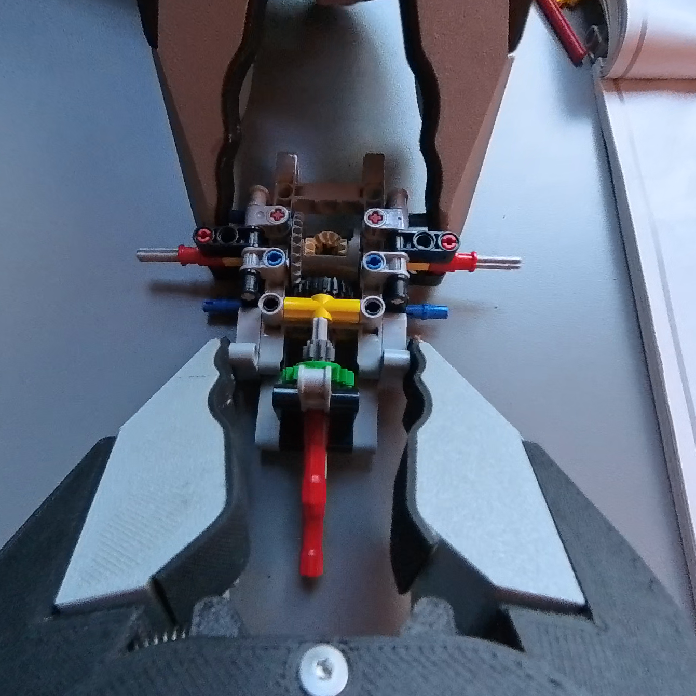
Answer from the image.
Give me the range from the camera to the spot at [601, 71]. Use inches.
Answer: 7.9 in
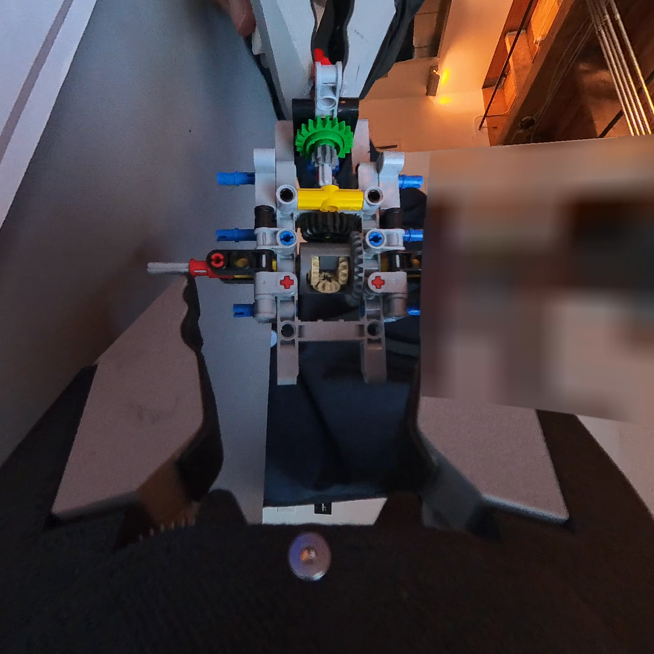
Give me the range from the camera to the grey brick-built gear assembly @ [329, 246]. Use inches.
Answer: 5.2 in
